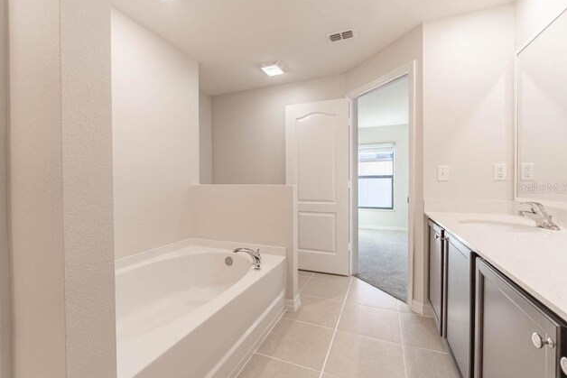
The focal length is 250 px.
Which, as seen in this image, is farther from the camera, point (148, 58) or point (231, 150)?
point (231, 150)

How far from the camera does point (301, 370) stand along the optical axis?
1.44 m

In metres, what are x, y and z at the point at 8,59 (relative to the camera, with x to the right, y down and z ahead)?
(-0.72, -0.34, 0.64)

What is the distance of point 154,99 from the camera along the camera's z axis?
7.01 ft

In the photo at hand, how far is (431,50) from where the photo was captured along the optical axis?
1965 millimetres

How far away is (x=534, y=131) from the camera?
1602 mm

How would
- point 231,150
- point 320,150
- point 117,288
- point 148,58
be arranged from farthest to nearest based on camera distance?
point 231,150 → point 320,150 → point 148,58 → point 117,288

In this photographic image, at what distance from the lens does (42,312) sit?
611 mm

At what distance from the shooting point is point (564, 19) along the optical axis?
134cm

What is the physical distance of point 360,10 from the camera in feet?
6.13

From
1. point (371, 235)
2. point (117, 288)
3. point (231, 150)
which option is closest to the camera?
point (117, 288)

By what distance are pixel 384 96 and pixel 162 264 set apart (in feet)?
12.4

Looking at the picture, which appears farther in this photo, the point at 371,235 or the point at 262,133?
the point at 371,235

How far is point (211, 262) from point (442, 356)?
1.84 meters

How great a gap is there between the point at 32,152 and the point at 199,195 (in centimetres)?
190

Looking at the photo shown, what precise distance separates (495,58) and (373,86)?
953 millimetres

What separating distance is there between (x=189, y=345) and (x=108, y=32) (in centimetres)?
119

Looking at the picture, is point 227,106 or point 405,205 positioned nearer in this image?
point 227,106

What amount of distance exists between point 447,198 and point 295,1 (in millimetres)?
1896

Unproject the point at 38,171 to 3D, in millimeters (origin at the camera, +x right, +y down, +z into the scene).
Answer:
(-612, -43, 607)

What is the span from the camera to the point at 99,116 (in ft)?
2.15

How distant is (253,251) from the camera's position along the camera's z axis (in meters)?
2.05

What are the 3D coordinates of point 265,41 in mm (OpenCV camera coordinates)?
(-165, -1376, 2285)
